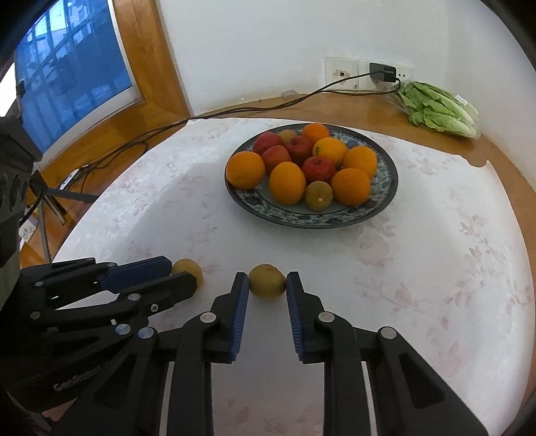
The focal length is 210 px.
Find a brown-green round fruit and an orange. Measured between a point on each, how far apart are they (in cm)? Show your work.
Brown-green round fruit: at (267, 282), depth ≈ 12.1 cm
Orange: at (287, 179), depth ≈ 16.3 cm
Gap across the image ≈ 7.3 cm
Depth gap = 16.3 - 12.1 = 4.2 cm
Straight-line distance = √(gap across the image² + depth gap²) = √(7.3² + 4.2²) = 8.4 cm
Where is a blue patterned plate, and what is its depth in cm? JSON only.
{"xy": [257, 200], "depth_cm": 18.4}
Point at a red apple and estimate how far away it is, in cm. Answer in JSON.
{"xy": [321, 168], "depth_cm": 16.6}
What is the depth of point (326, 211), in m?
0.17
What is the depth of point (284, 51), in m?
0.33
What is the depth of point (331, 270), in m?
0.14
